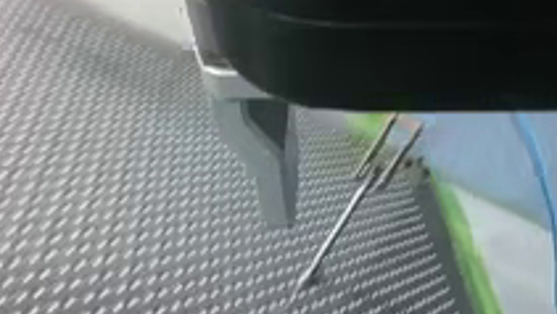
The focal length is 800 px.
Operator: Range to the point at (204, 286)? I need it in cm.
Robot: Roughly 61.9 centimeters
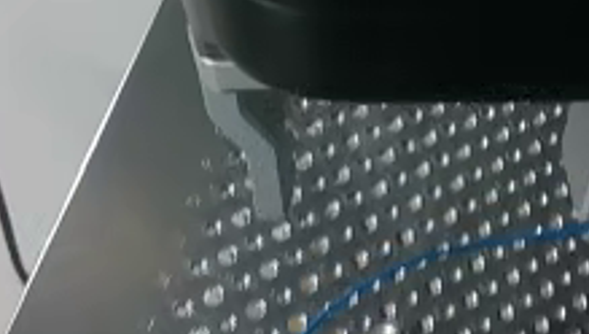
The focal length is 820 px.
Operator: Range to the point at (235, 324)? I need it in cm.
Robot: Roughly 36.6 centimeters
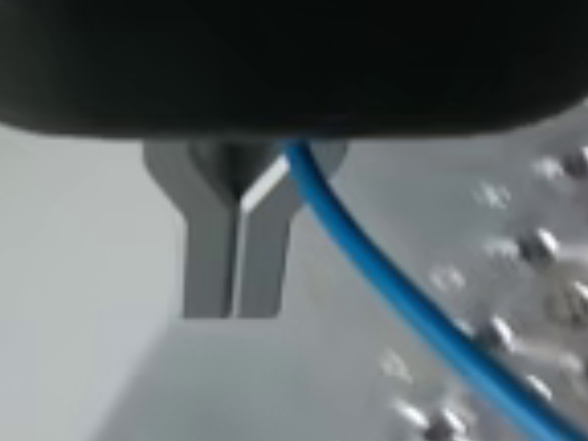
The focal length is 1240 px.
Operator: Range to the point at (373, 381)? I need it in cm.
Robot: Roughly 22.8 centimeters
